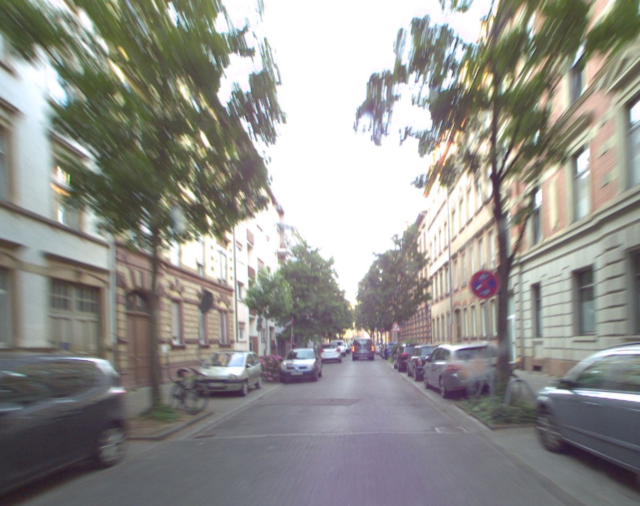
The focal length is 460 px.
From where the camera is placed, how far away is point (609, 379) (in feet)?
14.4

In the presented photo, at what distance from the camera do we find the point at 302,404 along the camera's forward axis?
1194 centimetres

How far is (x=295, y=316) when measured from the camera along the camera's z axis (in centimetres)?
3801

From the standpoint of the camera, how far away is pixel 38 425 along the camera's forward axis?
494 centimetres

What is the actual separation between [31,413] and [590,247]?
1359 centimetres

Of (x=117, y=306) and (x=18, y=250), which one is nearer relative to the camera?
(x=18, y=250)

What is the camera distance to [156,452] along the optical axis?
6.96 m

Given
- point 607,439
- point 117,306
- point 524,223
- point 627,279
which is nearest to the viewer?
point 607,439

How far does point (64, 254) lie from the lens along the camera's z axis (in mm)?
13802

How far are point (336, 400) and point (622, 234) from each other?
844 centimetres

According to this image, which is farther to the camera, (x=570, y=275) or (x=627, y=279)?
(x=570, y=275)

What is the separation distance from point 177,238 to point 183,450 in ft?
24.6

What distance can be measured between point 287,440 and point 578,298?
11.1 meters

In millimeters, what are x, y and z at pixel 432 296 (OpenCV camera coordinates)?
(10659, 4005, 42319)

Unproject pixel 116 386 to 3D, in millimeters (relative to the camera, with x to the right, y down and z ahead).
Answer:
(-2903, 1901, 6655)

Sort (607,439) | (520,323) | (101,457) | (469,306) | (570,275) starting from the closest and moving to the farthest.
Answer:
(607,439) < (101,457) < (570,275) < (520,323) < (469,306)

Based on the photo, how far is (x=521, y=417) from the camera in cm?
773

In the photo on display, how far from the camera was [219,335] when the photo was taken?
1058 inches

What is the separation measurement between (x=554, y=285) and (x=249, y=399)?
10833 millimetres

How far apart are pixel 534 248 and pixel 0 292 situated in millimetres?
16387

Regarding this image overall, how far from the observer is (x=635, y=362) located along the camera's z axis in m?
4.13

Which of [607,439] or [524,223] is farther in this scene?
[524,223]

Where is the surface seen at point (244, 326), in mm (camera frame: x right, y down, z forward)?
(-5319, 5292, 33135)
